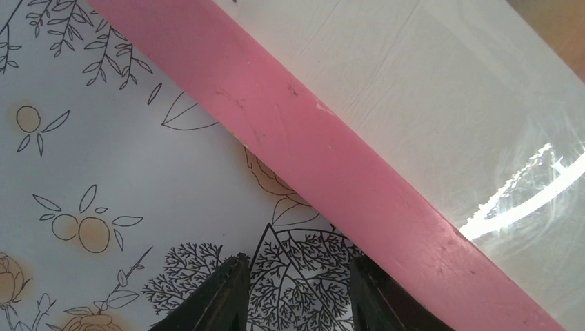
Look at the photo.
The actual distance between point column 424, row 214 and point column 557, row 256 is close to 57 mm.
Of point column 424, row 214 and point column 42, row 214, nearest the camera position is point column 424, row 214.
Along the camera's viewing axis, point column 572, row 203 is 90 mm out.
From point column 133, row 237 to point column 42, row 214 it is 32 mm.
